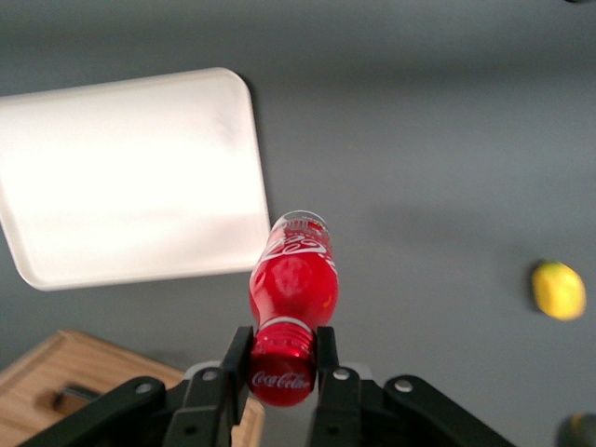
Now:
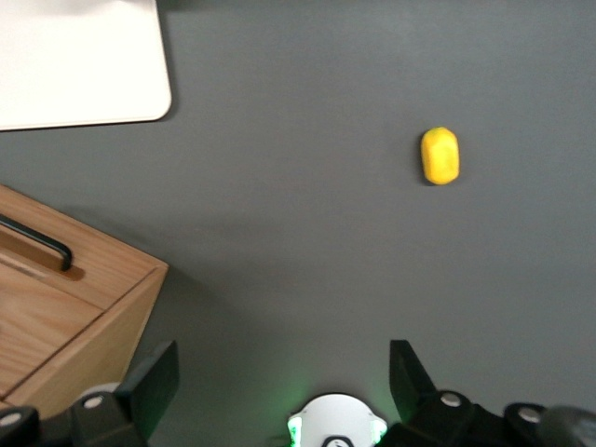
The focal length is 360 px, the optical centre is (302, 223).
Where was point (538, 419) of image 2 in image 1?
on the gripper
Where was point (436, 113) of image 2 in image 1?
[550, 245]
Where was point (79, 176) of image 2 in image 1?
[168, 321]
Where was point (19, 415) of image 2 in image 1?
on the gripper
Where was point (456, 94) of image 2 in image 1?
[571, 226]
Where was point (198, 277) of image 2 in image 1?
[295, 414]
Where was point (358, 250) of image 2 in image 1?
[466, 379]
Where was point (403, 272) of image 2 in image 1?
[513, 397]
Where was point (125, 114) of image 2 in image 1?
[221, 260]
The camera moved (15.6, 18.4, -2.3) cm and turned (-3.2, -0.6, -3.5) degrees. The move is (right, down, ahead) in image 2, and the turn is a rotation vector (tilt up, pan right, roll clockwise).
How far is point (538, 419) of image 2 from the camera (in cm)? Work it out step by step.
Same point in image 1: it moves with the camera, so can't triangulate
Estimated depth ≈ 8.7 cm
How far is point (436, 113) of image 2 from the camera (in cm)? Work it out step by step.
Same point in image 1: (550, 245)
Lens distortion: small
Without the rotation = (550, 245) rotated by (3.2, 0.6, 3.5) degrees = (554, 240)
Disparity in y = 240 - 113 = 127 px
Pixels from centre = 240 - 223 = 17 px
Depth = (focal length × move down - pixels from centre × move ahead) / disparity = (360 × 18.4 - 17 × (-2.3)) / 127 = (6624 - (-39.1)) / 127 = 6663.1 / 127 = 52.5 cm
